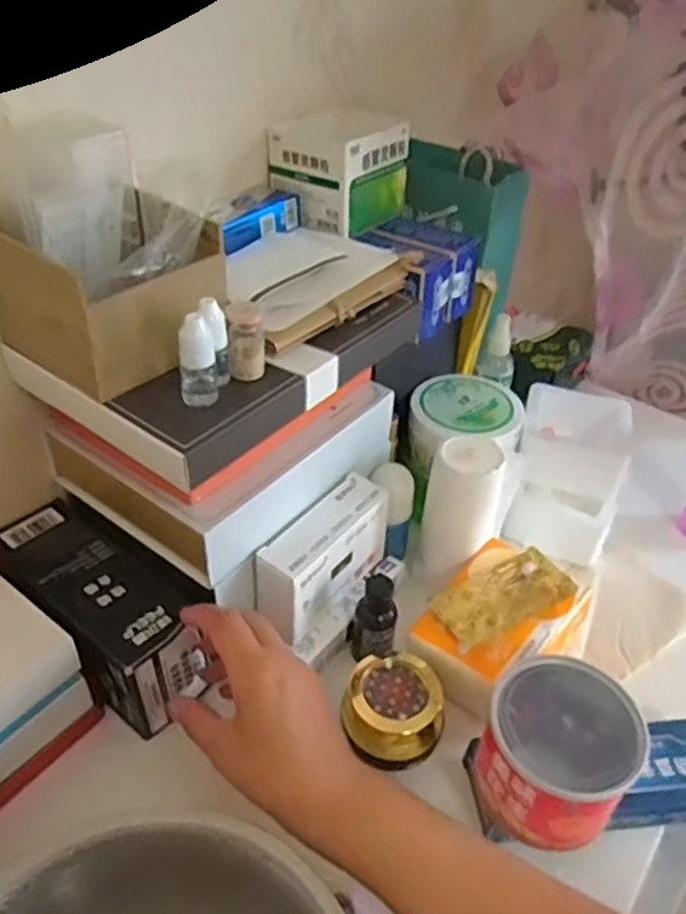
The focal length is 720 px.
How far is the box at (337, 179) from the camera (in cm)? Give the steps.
Opposite edges: (266, 169), (406, 169)
True size ≈ 11.3 cm
Size in the image = 406 − 266 = 140 px
Distance = focal length × true size ÷ size in the image = 720 × 11.3 ÷ 140 = 58.1 cm
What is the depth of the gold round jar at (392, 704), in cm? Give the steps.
Opposite edges: (394, 653), (394, 770)
True size ≈ 7.6 cm
Size in the image = 770 − 653 = 117 px
Distance = focal length × true size ÷ size in the image = 720 × 7.6 ÷ 117 = 46.8 cm
